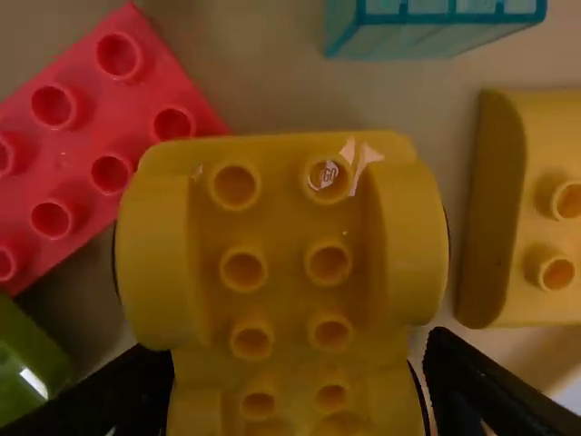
Operator: Which of the round yellow block at pixel (536, 163) or the green block at pixel (27, 364) could be slid left, as the camera sees it, without getting any closer to the other?
[A] the round yellow block
[B] the green block
Robot: B
Operator: If a crop mistakenly cut the blue block at pixel (436, 27) out of the photo, which half was removed, right or left?
[A] left
[B] right
Robot: B
Operator: If you widened the canvas to add room next to the blue block at pixel (436, 27) on the side away from the green block at pixel (27, 364), which edge would you extend, right or left?
[A] left
[B] right
Robot: B
Operator: If a scanner moves across this frame right to left, which of the red block at pixel (95, 140) or the round yellow block at pixel (536, 163) gets scanned earlier?
[A] the red block
[B] the round yellow block
Robot: B
Operator: Sweeping sideways from the photo's centre, which direction gets you to the red block at pixel (95, 140) before you hit the edge, left or right?
[A] right
[B] left
Robot: B
